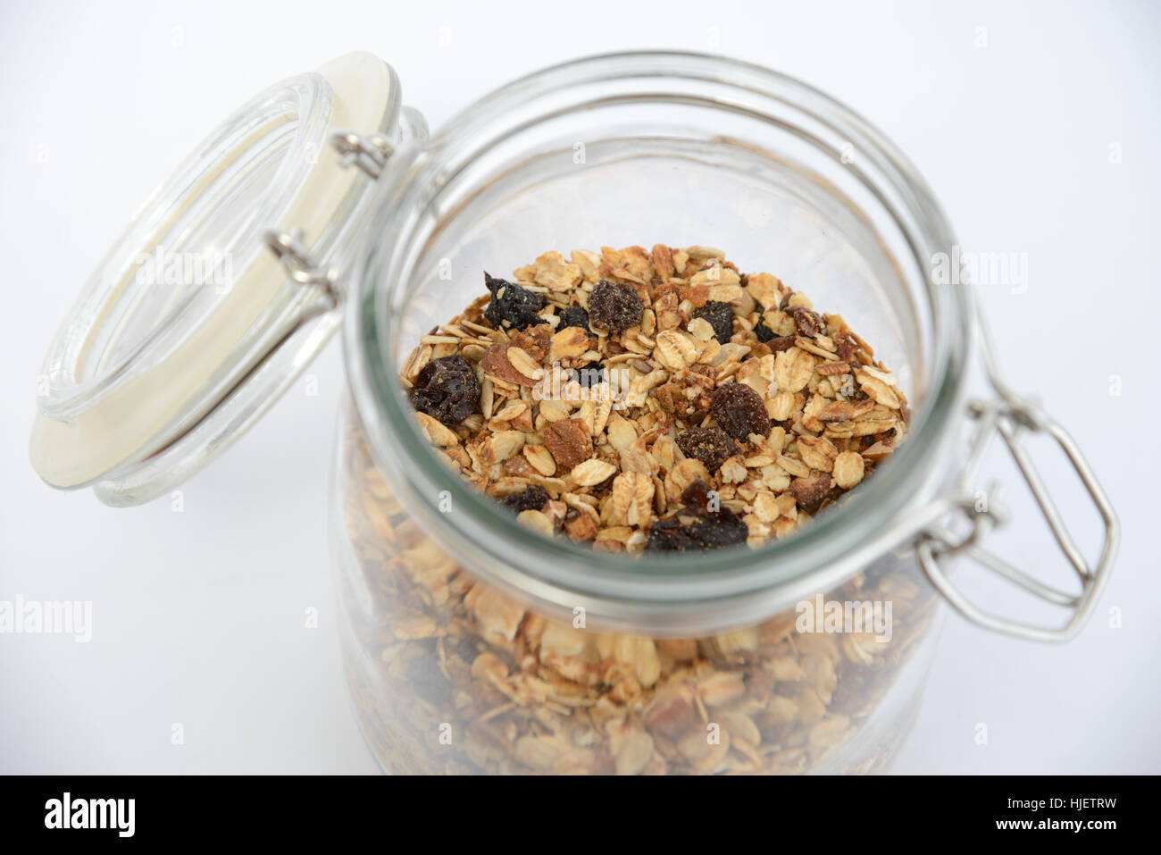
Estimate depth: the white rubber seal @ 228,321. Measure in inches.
~11.0 in.
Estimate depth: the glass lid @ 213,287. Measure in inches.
~11.7 in.
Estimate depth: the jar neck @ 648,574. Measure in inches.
~9.5 in.
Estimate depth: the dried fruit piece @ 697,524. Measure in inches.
~11.4 in.
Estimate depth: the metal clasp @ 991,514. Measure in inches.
~9.9 in.
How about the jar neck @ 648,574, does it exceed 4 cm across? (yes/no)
Yes.
